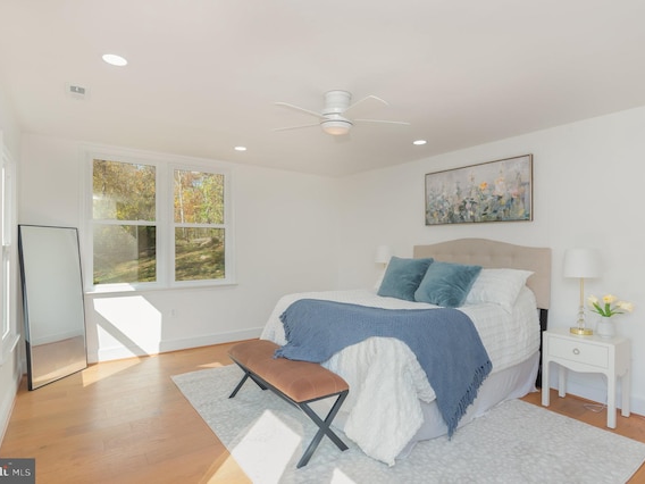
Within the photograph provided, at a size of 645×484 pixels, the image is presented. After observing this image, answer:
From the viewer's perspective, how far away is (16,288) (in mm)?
3617

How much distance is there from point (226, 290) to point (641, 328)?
14.2 ft

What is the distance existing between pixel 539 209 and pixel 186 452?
359cm

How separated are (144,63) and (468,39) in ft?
6.17

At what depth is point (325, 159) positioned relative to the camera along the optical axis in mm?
4910

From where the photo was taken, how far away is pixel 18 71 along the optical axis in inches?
97.3

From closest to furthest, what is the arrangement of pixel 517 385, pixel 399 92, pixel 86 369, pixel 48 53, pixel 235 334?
pixel 48 53, pixel 399 92, pixel 517 385, pixel 86 369, pixel 235 334

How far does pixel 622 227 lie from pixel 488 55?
1.99 metres

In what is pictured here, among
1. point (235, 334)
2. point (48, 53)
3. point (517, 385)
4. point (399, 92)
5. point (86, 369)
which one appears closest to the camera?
point (48, 53)

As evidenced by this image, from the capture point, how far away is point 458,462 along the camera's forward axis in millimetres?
2304

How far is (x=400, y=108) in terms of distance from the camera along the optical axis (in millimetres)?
3078

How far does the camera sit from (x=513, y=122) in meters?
3.44

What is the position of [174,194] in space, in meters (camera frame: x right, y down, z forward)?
(-1.85, -0.59, 4.79)

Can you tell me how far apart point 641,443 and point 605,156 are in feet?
7.19

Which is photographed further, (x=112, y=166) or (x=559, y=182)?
(x=112, y=166)

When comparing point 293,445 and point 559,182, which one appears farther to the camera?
point 559,182

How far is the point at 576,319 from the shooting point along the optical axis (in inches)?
136

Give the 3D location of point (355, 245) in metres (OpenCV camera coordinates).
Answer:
(0.50, 0.06, 5.84)

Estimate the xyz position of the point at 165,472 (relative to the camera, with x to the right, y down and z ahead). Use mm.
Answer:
(-911, 1330, 2229)

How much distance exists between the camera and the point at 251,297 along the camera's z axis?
17.6 ft

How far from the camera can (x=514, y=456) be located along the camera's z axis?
239 centimetres

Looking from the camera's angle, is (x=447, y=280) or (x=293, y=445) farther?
(x=447, y=280)

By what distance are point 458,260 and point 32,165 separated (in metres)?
4.59
